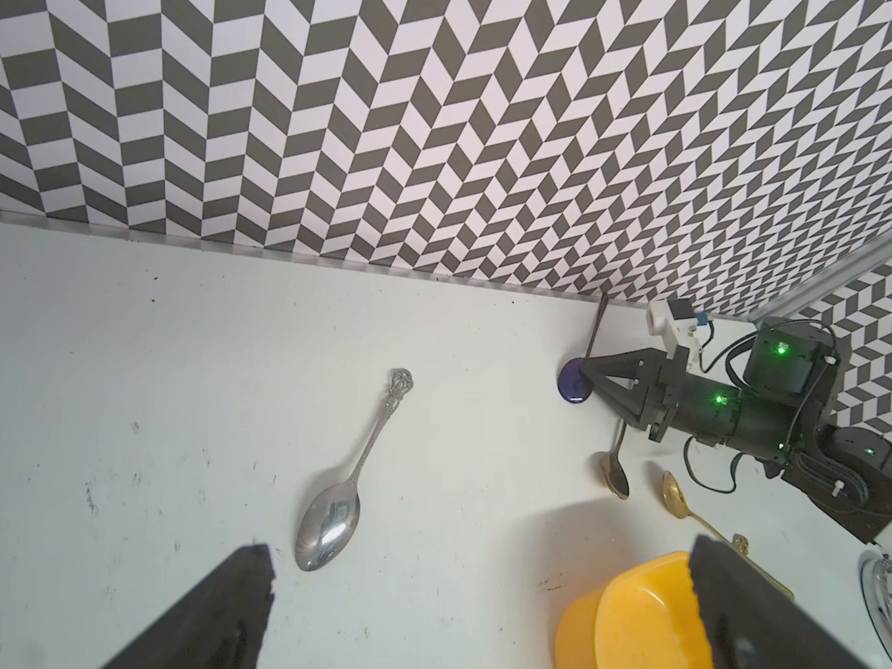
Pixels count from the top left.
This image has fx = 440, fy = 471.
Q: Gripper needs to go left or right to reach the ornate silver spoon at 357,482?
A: left
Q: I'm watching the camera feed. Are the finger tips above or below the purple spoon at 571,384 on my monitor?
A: below
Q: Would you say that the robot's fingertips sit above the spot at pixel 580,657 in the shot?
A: yes
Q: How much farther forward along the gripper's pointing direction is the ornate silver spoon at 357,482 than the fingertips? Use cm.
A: 18.1
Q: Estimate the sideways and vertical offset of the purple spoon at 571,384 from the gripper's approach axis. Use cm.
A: 12.9 right, 21.7 down
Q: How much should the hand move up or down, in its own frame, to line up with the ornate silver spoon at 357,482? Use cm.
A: 18.0 down
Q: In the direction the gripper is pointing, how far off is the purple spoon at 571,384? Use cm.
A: 34.8
